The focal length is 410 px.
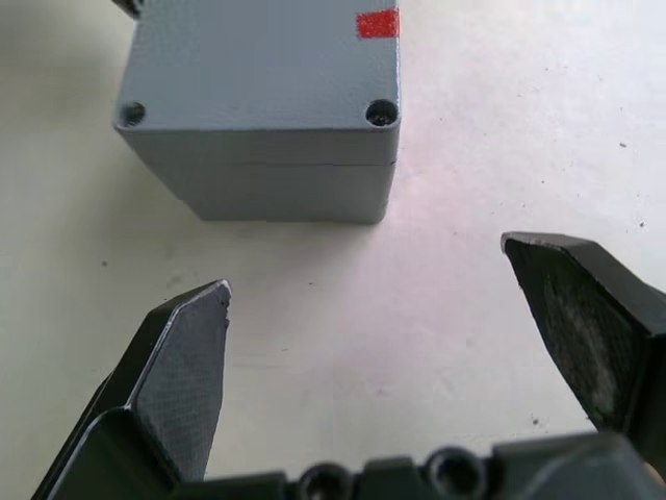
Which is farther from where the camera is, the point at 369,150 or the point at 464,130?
the point at 464,130

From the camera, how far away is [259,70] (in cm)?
10.3

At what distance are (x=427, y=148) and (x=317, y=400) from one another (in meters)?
0.102

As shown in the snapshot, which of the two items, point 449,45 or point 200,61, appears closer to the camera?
point 200,61

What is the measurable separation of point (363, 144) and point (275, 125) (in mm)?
22

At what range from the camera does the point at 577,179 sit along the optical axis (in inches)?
6.07

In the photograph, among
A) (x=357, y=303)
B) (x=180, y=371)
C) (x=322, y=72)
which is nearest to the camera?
(x=180, y=371)

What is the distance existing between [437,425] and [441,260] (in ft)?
0.178

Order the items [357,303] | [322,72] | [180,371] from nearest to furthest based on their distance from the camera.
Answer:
1. [180,371]
2. [322,72]
3. [357,303]

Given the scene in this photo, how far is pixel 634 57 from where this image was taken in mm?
174

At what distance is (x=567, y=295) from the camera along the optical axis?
3.04 inches

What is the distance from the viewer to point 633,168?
0.511 feet

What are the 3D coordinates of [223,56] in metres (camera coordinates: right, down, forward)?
(-0.028, -0.049, 0.105)

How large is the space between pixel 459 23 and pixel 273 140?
0.424 feet

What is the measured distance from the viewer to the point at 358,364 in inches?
5.24

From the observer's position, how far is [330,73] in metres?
0.101

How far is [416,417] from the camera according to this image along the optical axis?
0.417 ft

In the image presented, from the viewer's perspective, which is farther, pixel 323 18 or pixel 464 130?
pixel 464 130

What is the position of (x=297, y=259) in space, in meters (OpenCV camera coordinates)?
(-0.013, 0.005, 0.146)

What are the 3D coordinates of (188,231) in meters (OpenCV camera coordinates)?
(-0.052, -0.005, 0.149)

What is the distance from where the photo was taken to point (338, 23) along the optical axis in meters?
0.106

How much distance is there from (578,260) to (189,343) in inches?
2.93

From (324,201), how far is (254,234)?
0.032 m
